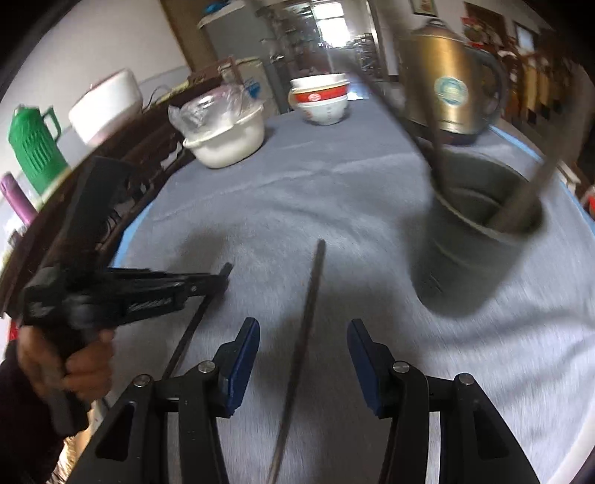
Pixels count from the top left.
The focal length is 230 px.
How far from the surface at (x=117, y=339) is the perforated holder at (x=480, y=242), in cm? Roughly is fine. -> ~38 cm.
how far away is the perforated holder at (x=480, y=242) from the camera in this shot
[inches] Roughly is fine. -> ~3 in.
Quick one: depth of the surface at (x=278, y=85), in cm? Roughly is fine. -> ~210 cm.
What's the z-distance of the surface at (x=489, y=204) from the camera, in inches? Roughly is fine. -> ~5 in.
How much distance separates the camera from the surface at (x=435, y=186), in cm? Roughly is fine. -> ~10 cm.
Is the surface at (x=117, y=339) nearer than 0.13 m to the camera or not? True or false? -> False.
